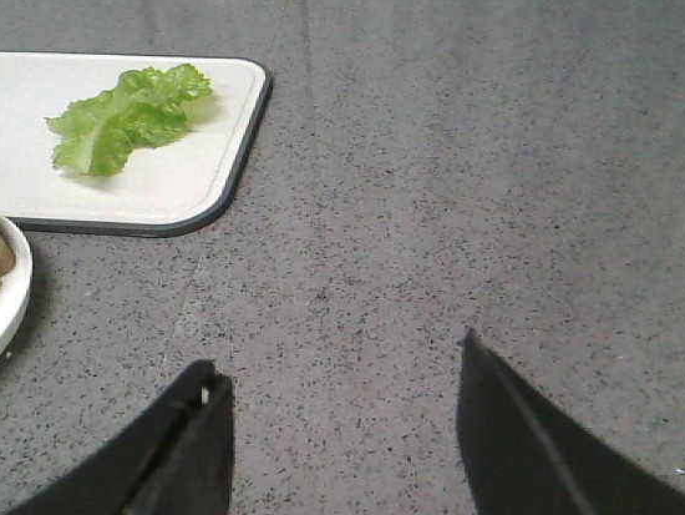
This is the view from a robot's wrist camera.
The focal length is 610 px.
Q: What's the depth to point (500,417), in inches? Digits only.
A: 3.6
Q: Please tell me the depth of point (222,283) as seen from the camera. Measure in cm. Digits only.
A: 38.6
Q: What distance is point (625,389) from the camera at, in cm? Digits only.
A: 33.0
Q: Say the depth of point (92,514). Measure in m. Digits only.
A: 0.068
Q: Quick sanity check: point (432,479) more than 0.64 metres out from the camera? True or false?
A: false
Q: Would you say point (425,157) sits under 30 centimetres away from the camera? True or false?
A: false
